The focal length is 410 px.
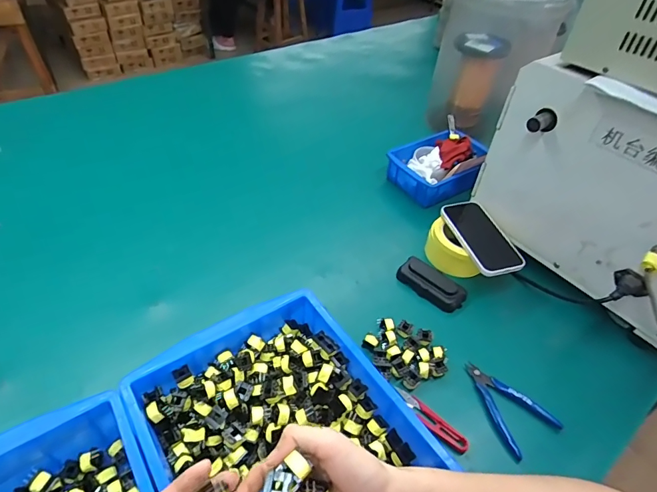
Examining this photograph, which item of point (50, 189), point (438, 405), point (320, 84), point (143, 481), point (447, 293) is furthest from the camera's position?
point (320, 84)

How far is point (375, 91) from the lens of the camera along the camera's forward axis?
1.094m

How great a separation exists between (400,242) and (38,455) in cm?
54.4

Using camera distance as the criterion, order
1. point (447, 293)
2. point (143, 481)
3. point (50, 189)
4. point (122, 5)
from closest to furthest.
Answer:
point (143, 481) → point (447, 293) → point (50, 189) → point (122, 5)

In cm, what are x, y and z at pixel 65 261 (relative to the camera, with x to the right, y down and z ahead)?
(-44.7, 2.7, 69.5)

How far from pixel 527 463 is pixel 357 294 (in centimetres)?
30.7

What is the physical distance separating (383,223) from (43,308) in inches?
22.70

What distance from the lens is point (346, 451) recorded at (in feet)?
0.995

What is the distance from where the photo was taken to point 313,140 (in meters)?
1.119

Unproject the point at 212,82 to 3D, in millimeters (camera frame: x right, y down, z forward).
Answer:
(-330, -467, 1163)

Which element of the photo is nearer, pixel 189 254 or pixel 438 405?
pixel 438 405

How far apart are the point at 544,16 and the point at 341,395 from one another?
2.408 feet

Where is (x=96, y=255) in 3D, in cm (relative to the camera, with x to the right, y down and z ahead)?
(-41.1, 1.7, 72.2)

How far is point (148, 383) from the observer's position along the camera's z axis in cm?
44.2

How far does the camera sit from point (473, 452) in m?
0.470

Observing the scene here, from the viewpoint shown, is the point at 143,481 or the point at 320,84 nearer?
the point at 143,481

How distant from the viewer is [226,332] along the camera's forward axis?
0.480m

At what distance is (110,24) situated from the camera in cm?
223.7

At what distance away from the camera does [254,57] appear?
1.175 metres

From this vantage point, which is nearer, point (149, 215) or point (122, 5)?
point (149, 215)

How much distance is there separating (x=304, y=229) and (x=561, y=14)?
0.573 meters

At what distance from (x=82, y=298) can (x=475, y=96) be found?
0.848m

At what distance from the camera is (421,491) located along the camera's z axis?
0.303 m
